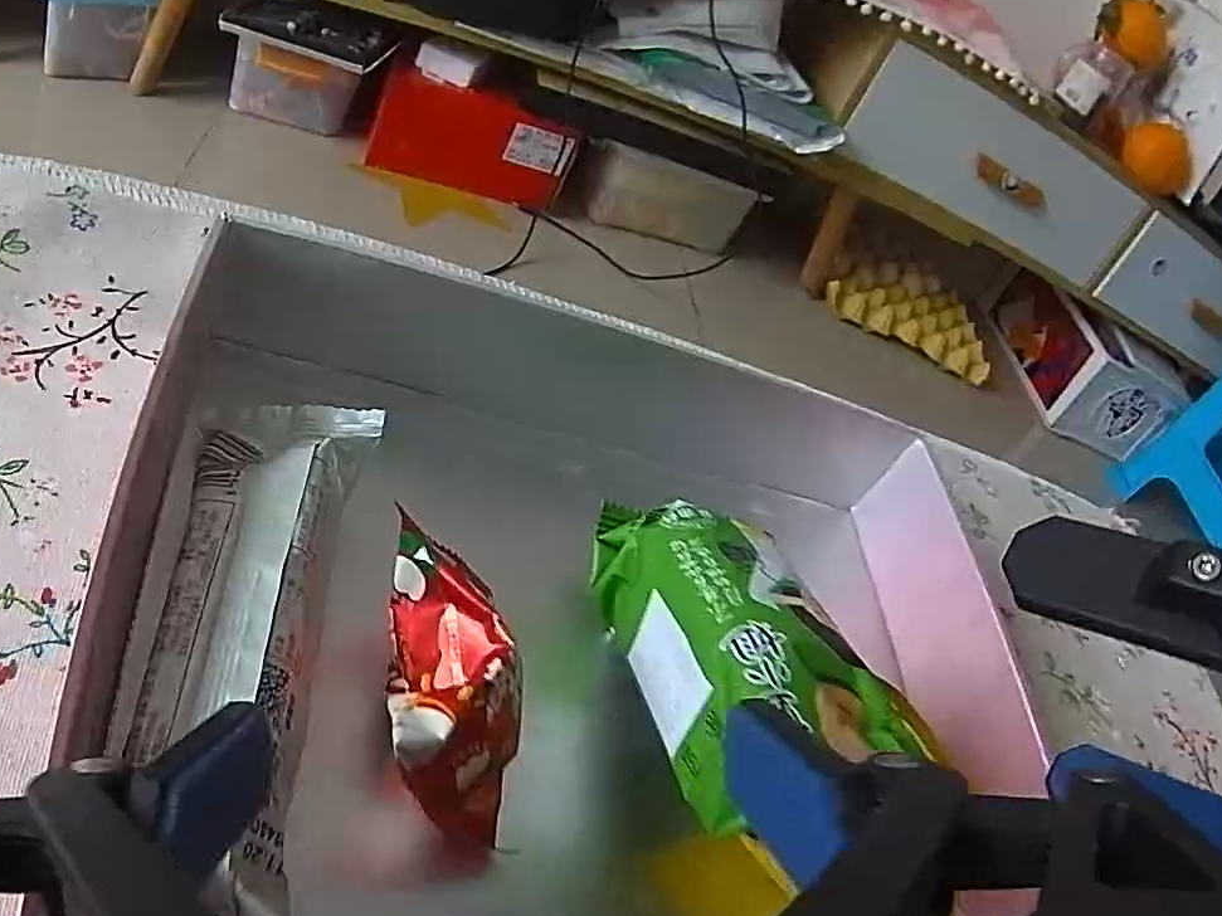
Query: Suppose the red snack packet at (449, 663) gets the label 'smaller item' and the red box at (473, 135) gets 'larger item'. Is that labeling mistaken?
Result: no
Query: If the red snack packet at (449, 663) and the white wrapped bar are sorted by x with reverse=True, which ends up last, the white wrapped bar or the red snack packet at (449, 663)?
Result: the white wrapped bar
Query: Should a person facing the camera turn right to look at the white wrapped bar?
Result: yes
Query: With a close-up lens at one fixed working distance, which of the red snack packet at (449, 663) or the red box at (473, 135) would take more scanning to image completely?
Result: the red box
